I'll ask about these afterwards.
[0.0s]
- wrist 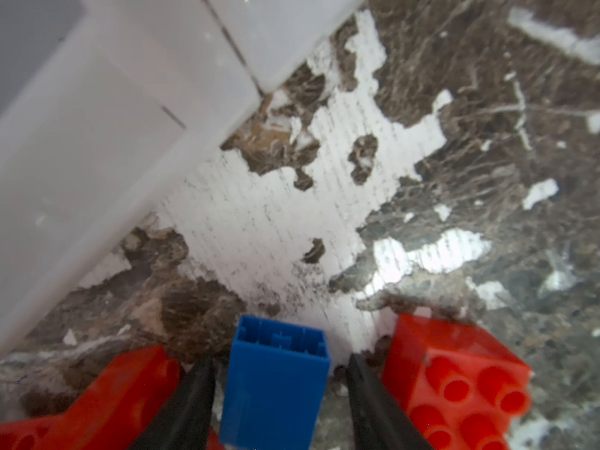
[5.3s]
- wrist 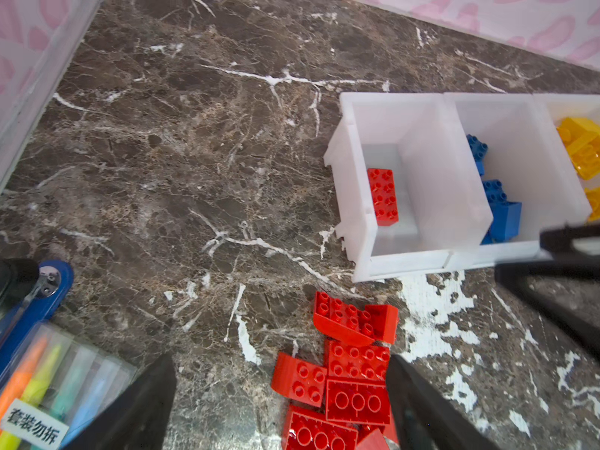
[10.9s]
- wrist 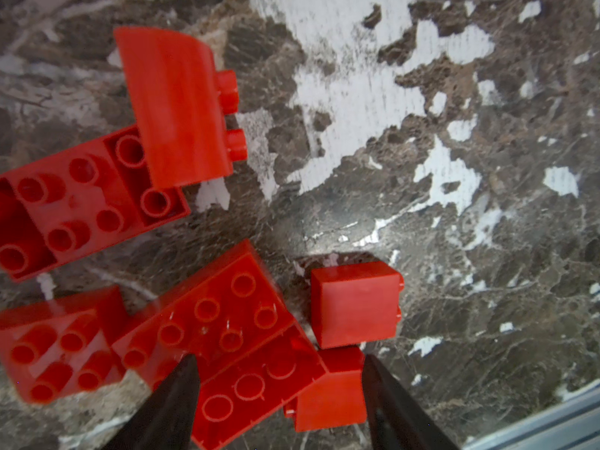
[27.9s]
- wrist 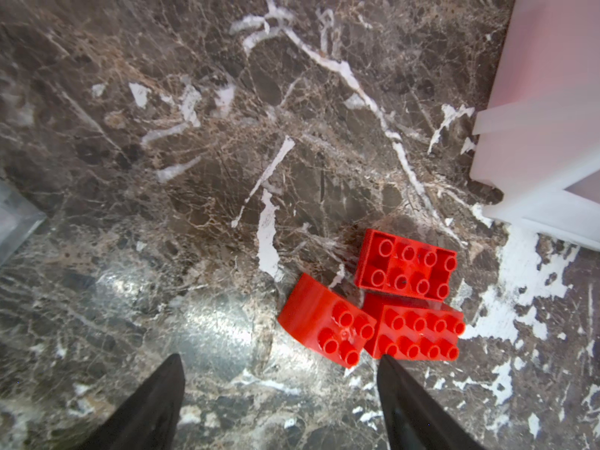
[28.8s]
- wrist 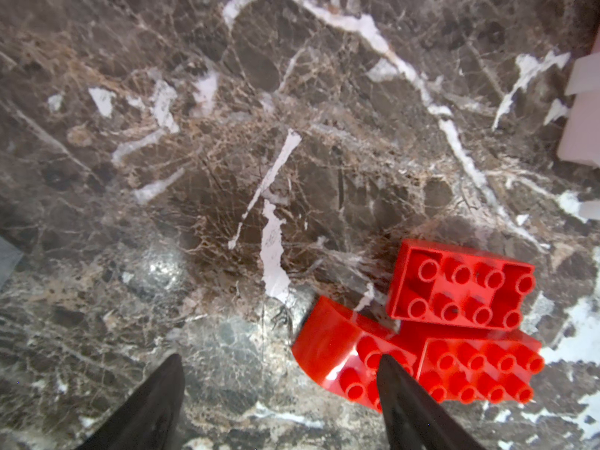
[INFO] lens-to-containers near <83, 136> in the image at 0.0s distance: 0.04 m.
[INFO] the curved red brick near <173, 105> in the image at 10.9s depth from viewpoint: 0.06 m.
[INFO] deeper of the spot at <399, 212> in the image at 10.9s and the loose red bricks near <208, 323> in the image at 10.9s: The spot at <399, 212> in the image at 10.9s.
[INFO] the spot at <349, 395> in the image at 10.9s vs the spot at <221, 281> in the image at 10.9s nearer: The spot at <221, 281> in the image at 10.9s.
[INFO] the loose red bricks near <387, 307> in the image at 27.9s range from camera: 0.15 m.
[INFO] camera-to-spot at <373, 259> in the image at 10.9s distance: 0.13 m.
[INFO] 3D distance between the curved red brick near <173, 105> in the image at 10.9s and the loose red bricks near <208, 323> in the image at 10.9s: 0.07 m.
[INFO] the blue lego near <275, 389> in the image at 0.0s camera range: 0.08 m.
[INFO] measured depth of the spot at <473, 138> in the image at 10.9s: 0.13 m.
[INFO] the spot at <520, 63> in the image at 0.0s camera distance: 0.08 m.
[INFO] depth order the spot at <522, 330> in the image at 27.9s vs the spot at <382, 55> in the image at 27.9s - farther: The spot at <522, 330> in the image at 27.9s.
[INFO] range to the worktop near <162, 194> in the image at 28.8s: 0.10 m.
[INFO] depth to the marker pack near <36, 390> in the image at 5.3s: 0.19 m.
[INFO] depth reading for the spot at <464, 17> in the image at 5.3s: 0.47 m.
